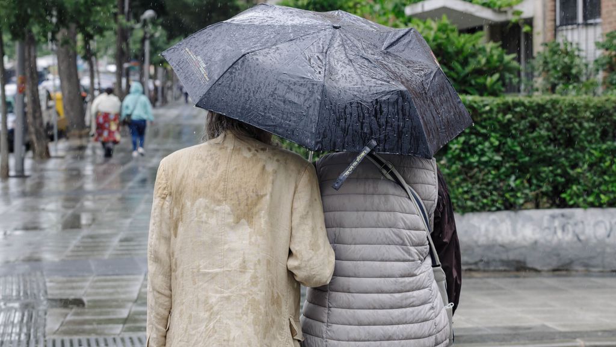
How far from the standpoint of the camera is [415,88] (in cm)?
286

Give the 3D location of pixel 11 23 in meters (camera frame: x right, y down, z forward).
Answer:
(-5.66, -2.85, 15.07)

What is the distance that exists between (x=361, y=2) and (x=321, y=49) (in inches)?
407

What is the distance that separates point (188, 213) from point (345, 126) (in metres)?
0.63

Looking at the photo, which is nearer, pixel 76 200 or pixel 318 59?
pixel 318 59

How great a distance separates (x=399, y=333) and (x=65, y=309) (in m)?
4.43

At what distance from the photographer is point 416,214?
2912 millimetres

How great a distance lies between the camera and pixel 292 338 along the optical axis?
282cm

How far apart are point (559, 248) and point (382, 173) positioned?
18.3ft

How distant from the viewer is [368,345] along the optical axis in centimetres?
278

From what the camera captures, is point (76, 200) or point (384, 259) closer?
point (384, 259)

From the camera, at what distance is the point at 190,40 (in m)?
2.96

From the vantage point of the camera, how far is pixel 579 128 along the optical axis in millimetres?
7762

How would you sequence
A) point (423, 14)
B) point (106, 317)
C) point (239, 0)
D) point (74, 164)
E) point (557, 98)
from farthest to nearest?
point (239, 0)
point (74, 164)
point (423, 14)
point (557, 98)
point (106, 317)

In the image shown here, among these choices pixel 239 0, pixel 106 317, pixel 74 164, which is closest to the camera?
pixel 106 317

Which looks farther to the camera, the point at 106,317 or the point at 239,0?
the point at 239,0

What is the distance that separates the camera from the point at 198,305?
2.73 meters

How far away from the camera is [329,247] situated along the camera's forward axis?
2.78m

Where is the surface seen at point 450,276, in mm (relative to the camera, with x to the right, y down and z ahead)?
(575, 413, 3178)

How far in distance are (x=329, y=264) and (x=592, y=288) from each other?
5372 millimetres

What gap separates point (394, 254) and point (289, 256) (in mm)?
379

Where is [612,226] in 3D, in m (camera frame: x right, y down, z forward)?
(3.05, 0.53, 7.91)

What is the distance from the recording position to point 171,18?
106 ft
